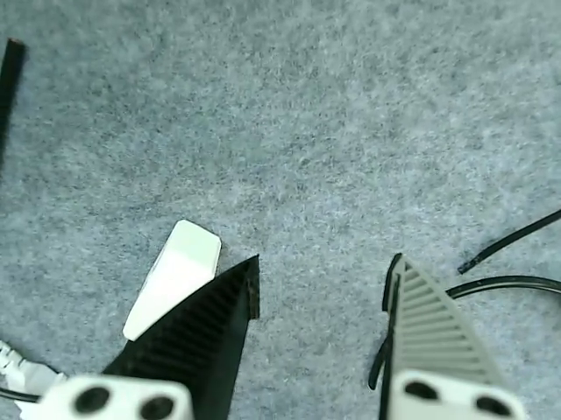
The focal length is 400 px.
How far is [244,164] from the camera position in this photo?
150 millimetres

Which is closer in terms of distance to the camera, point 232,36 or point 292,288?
point 232,36

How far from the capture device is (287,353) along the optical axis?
194 mm

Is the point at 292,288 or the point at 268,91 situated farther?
the point at 292,288

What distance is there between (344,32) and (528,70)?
6.5 centimetres

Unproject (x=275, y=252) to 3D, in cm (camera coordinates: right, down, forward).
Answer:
(0.1, 1.9, 16.7)

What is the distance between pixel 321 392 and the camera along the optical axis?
20.7cm

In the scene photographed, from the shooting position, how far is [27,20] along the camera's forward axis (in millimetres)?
127

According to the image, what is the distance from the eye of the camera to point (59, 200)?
0.512 feet

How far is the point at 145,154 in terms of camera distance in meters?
0.147

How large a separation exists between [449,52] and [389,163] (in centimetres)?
4.2

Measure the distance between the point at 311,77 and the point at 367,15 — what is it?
0.084 ft

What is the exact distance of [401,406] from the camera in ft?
0.234

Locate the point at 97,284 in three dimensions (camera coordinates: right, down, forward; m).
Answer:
(-0.077, 0.034, 0.174)

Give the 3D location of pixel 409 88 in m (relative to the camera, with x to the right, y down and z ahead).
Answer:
(0.047, -0.041, 0.138)

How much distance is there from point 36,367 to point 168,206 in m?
0.108

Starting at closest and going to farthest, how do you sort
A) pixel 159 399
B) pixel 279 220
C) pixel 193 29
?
pixel 159 399 < pixel 193 29 < pixel 279 220

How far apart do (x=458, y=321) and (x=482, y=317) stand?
112 millimetres

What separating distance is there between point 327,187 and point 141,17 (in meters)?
0.086

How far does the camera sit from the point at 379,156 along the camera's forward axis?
0.150 metres

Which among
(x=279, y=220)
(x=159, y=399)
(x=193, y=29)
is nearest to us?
(x=159, y=399)

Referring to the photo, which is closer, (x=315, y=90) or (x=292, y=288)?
(x=315, y=90)

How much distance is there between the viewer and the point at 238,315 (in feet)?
0.364
